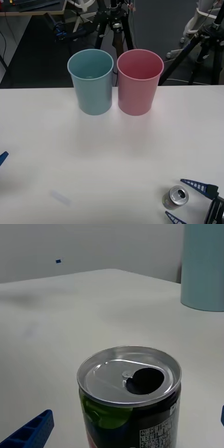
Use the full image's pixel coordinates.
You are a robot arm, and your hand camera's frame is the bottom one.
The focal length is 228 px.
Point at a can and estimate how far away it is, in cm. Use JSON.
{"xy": [130, 434], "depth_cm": 10.0}
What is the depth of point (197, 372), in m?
0.294
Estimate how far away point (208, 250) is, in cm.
44.5
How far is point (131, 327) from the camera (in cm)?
43.0
